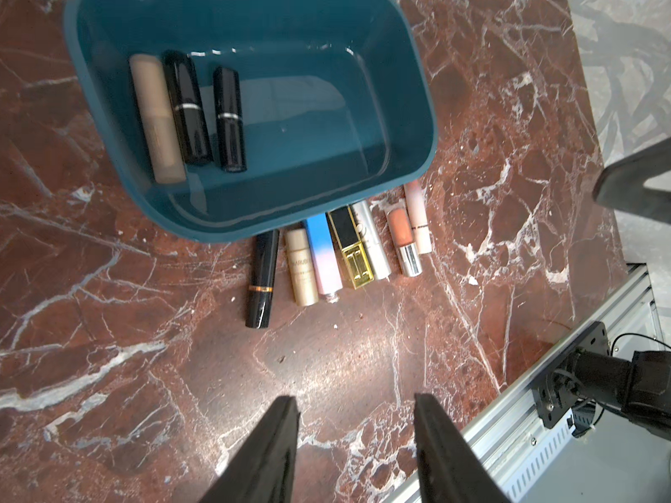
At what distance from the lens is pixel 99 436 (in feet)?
0.69

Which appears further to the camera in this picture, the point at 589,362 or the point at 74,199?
the point at 589,362

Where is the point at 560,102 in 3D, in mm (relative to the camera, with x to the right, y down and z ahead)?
(380, -236, 448)

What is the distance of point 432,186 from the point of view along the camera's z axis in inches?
13.19

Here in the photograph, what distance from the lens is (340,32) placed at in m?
0.27

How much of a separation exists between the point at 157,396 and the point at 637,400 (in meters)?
0.51

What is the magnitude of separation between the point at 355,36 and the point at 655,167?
0.27m

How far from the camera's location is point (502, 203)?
38.0cm

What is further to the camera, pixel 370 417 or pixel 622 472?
pixel 622 472

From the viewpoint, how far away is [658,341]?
526mm

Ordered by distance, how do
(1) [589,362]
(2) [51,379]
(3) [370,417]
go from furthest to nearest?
(1) [589,362] > (3) [370,417] > (2) [51,379]

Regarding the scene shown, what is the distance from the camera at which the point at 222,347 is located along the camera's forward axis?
0.794ft

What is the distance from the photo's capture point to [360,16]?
0.26 meters

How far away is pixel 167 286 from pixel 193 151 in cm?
10.0

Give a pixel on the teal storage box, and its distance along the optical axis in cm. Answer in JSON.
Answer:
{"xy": [427, 143], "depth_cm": 26.3}

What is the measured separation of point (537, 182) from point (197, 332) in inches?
19.18

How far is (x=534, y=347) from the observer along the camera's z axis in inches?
15.41

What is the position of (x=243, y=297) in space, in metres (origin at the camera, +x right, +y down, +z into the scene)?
(-0.078, 0.037, 0.250)
